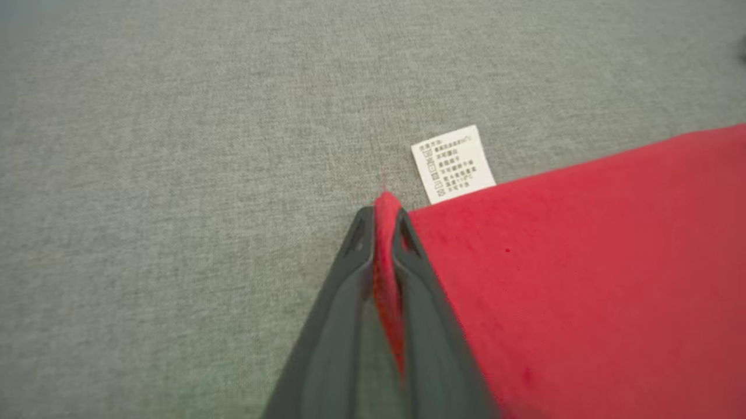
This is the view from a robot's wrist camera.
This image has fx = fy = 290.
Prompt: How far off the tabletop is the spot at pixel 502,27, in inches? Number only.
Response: 0.0

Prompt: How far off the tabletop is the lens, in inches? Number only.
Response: 3.7

